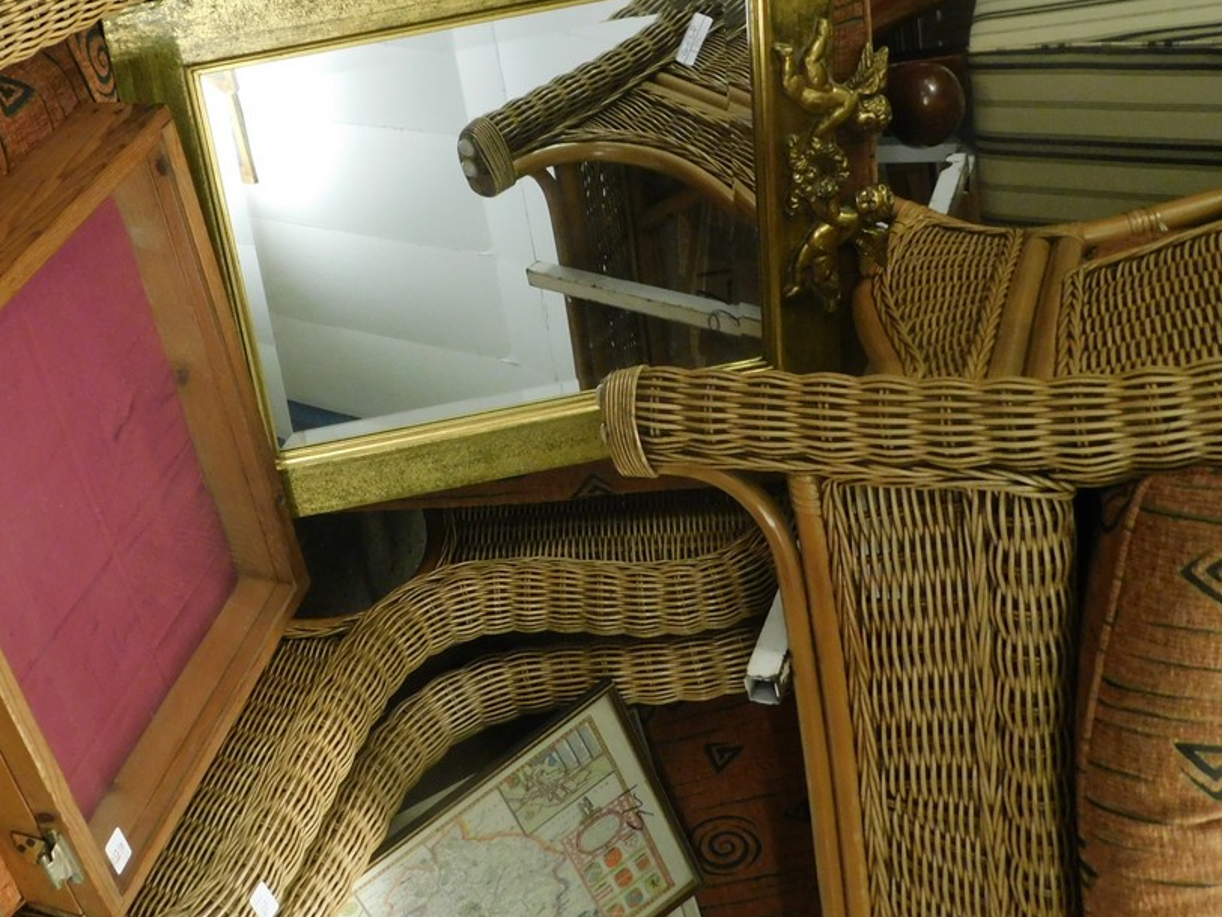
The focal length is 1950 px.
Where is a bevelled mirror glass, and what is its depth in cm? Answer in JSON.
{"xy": [501, 179], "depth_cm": 171.7}
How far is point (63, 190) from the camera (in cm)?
148.8
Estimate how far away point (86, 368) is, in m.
1.509
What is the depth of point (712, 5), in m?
1.690
